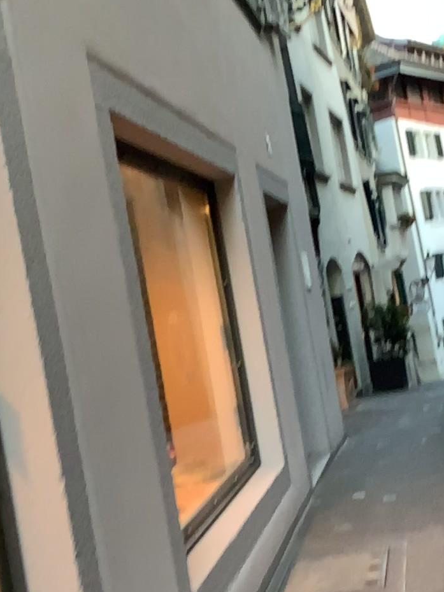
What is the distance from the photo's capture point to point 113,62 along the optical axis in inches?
142

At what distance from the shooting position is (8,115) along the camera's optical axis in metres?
2.59

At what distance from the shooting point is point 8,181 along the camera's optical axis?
2.58m

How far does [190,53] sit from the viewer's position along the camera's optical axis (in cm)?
501

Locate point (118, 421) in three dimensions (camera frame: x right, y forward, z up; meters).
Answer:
(-0.29, 2.89, -0.35)

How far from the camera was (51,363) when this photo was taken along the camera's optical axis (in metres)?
2.60

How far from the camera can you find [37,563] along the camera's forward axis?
2.57 metres

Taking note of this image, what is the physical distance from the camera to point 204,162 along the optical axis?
15.9 feet

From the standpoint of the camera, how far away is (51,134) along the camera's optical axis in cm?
287

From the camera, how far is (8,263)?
257 centimetres
